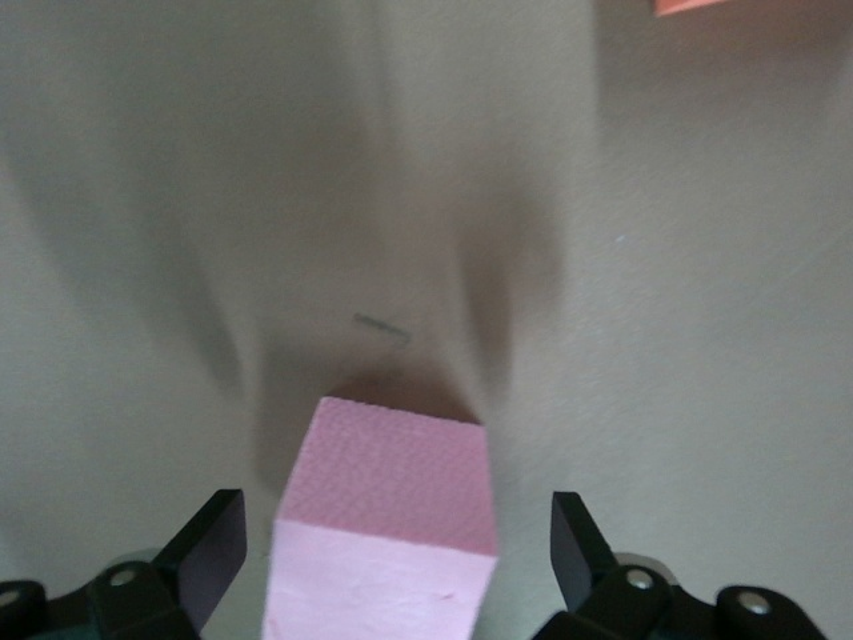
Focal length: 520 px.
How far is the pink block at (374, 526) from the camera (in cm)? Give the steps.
Physical size ≈ 5.7 cm
Edge pixels: (276, 516), (495, 540)
Size in pixels = √((495 - 276)² + (540 - 516)²) = 220 px
Depth = focal length · physical size / size in pixels = 520 · 5.7 / 220 = 13.5 cm
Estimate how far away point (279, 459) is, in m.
0.195
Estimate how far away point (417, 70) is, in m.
0.140
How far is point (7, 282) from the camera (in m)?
0.168
